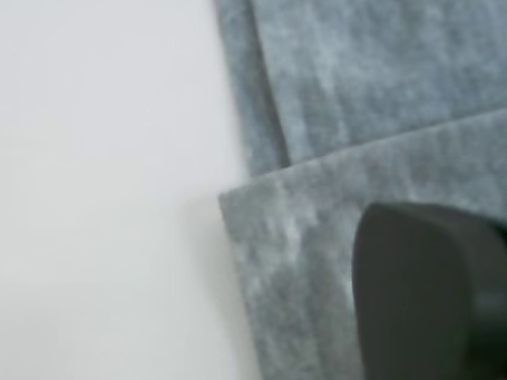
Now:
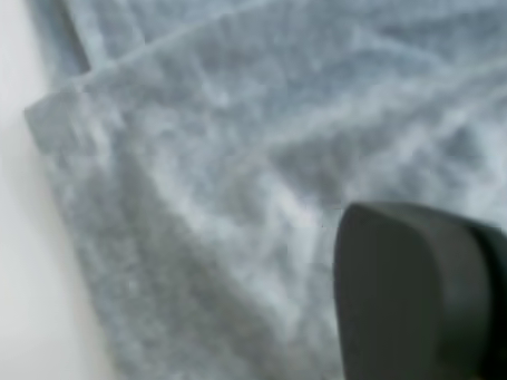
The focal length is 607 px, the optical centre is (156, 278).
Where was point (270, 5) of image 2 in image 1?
[498, 124]
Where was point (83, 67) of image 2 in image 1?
[282, 158]
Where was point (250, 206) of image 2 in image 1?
hidden
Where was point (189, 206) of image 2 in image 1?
hidden
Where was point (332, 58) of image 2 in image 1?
out of view
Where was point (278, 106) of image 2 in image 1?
hidden
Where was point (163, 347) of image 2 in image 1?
out of view
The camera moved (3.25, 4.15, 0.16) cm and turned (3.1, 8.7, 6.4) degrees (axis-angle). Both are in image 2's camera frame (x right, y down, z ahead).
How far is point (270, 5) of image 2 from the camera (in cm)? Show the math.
Match in image 1: (498, 124)
Lens distortion: small
Without the rotation = (498, 124) rotated by (-3.1, -8.7, -6.4) degrees = (367, 138)
Disparity in y = 138 - 5 = 133 px
Pixels from centre = 138 - 278 = -140 px
Depth = (focal length * move down - pixels from centre * move ahead) / disparity = (607 * 4.15 - (-140) * 0.16) / 133 = (2519.05 - (-22.4)) / 133 = 2541.45 / 133 = 19.1 cm
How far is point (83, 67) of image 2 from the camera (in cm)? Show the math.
Match in image 1: (282, 158)
Lens distortion: small
Without the rotation = (282, 158) rotated by (-3.1, -8.7, -6.4) degrees = (176, 186)
Disparity in y = 186 - 67 = 119 px
Pixels from centre = 186 - 278 = -92 px
Depth = (focal length * move down - pixels from centre * move ahead) / disparity = (607 * 4.15 - (-92) * 0.16) / 119 = (2519.05 - (-14.72)) / 119 = 2533.77 / 119 = 21.3 cm
